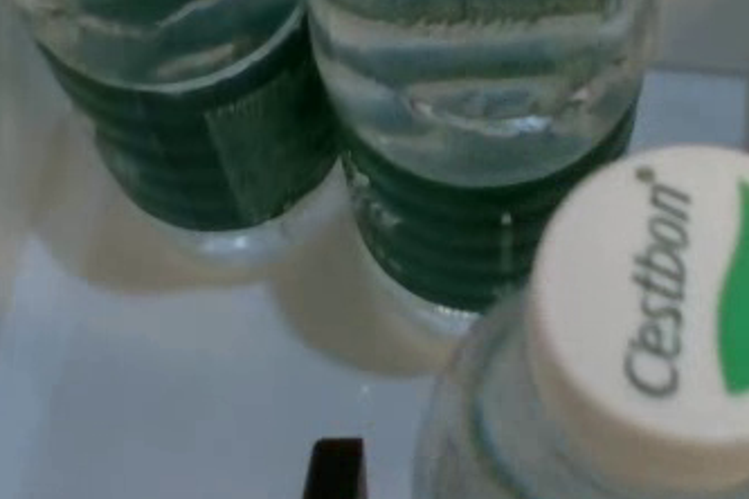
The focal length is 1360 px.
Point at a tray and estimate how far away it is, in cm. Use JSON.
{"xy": [39, 414], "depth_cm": 33.0}
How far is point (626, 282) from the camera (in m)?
0.133
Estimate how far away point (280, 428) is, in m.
0.325
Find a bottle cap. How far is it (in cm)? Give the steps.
Pixel: (693, 302)
Edges: (693, 147), (693, 491)
Size in pixels = 491 - 147 = 344 px
Physical size: about 3.5 cm
Distance from the camera = focal length * physical size / size in pixels = 1360 * 3.5 / 344 = 13.8 cm
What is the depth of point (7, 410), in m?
0.331
